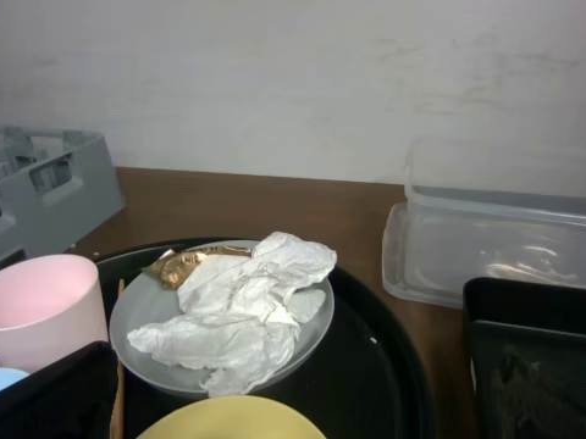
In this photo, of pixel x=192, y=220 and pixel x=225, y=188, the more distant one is pixel x=225, y=188.
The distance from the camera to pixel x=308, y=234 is 19.0 in.
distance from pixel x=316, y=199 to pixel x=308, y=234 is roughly 3.9 in
